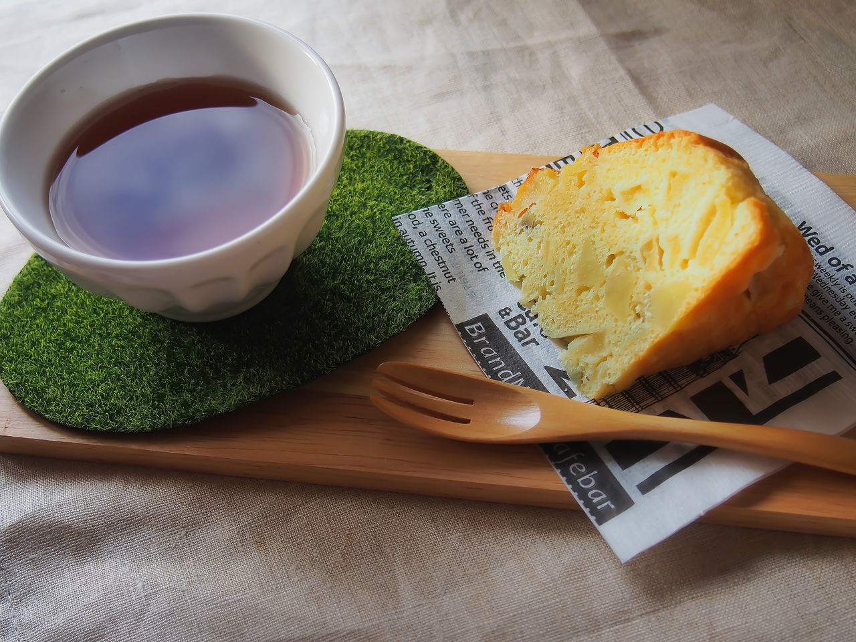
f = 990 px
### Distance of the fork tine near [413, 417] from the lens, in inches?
10.6 inches

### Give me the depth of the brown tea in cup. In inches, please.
11.2 inches

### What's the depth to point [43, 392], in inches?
11.0 inches

